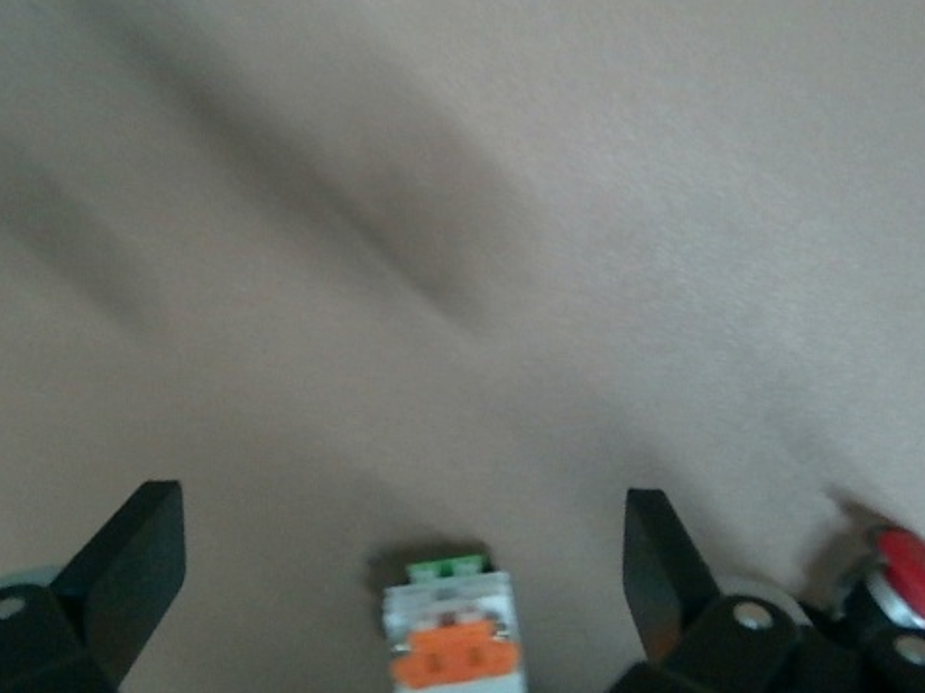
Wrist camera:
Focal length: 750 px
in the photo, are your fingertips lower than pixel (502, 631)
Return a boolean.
False
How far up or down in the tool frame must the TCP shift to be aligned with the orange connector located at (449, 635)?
2.1 inches down
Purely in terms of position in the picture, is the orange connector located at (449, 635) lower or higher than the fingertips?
Lower
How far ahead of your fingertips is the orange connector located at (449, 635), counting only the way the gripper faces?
Approx. 1.8 inches
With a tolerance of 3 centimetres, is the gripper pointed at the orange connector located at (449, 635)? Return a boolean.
False
